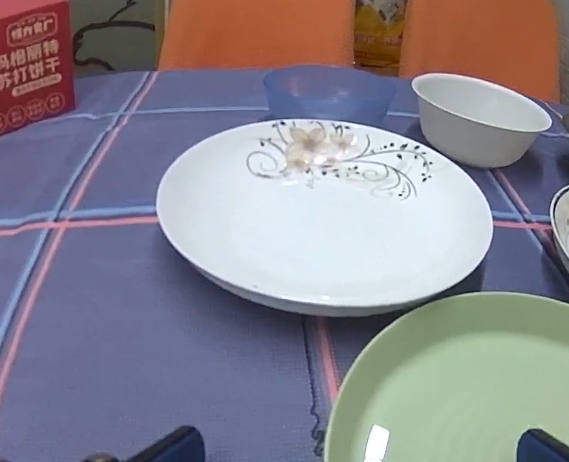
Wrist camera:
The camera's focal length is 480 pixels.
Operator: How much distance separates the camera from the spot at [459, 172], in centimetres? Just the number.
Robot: 27.8
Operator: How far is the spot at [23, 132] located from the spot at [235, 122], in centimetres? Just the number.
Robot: 19.8
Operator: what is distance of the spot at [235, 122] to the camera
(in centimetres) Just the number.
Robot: 39.2
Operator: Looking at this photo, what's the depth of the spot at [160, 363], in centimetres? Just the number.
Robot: 19.4
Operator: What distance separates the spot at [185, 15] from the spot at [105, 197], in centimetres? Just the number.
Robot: 69.1
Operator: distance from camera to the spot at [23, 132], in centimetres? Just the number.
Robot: 38.8
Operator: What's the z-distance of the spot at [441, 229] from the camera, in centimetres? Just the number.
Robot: 26.2
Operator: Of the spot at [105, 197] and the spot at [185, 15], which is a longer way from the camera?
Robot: spot at [185, 15]
